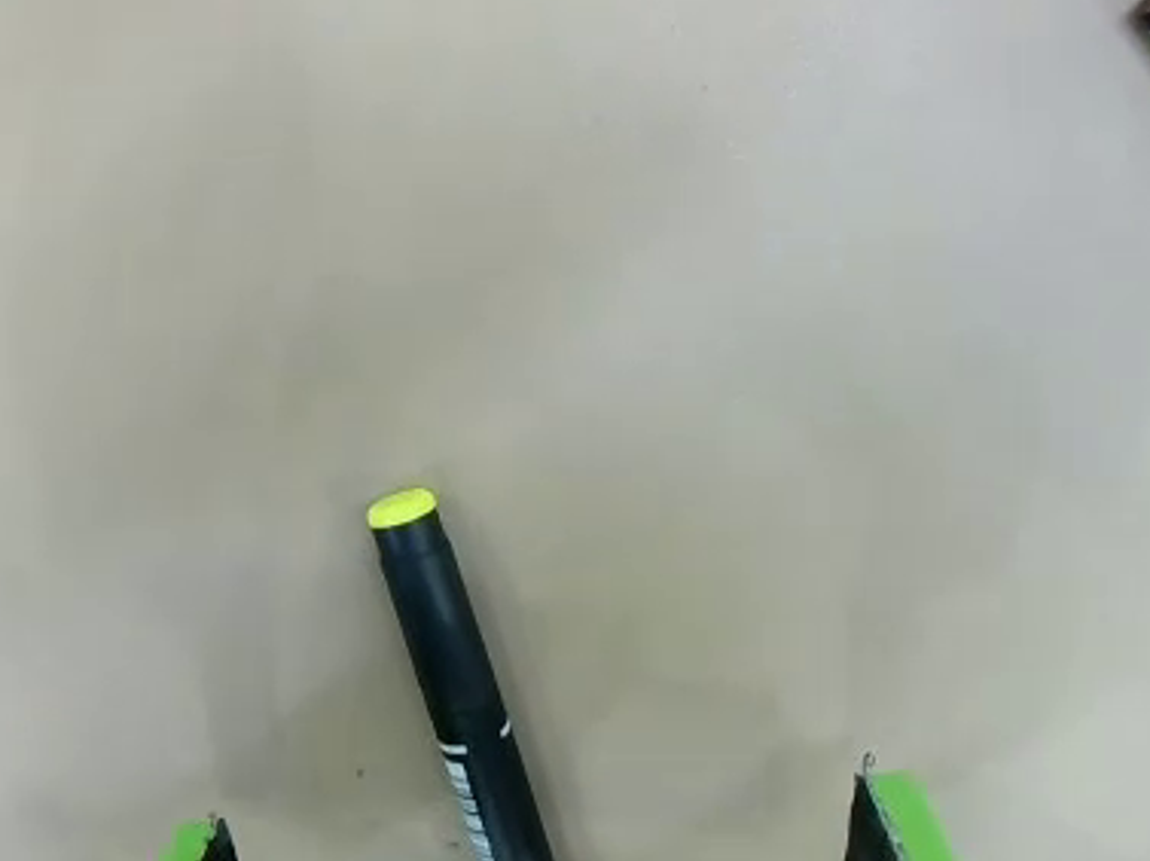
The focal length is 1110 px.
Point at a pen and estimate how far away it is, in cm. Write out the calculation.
Pixel: (465, 722)
Endpoints: (470, 848), (542, 825)
Span in the image = √((542 − 470)² + (848 − 825)²) = 76 px
Real span ≈ 1.1 cm
Distance = focal length × real span / span in the image = 1110 × 1.1 / 76 = 16.1 cm
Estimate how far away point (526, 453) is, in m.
0.147
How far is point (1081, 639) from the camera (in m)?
0.149
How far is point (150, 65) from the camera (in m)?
0.136
